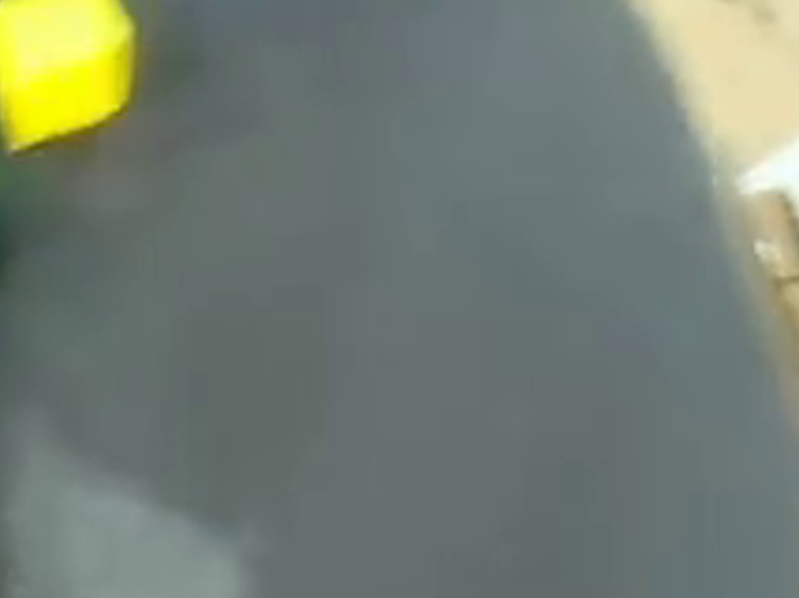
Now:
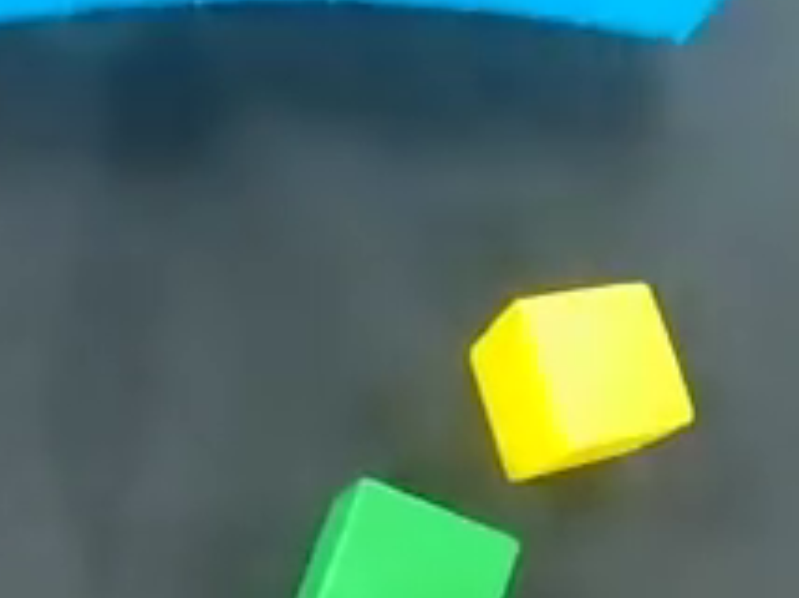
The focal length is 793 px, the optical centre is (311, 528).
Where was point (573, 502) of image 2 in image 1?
[74, 156]
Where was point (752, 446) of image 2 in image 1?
[237, 95]
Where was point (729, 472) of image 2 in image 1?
[214, 114]
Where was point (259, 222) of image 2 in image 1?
out of view
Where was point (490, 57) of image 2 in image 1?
out of view
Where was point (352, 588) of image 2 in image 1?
out of view
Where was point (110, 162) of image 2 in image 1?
out of view
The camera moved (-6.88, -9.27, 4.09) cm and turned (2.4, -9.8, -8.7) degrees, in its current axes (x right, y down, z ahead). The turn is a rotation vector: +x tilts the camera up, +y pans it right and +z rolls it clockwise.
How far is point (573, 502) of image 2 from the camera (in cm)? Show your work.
Same point in image 1: (74, 156)
Lens distortion: too large to triangulate
Depth by eye ≈ 15.5 cm
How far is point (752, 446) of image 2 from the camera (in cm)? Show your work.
Same point in image 1: (237, 95)
Lens distortion: too large to triangulate
Depth by eye ≈ 15.9 cm
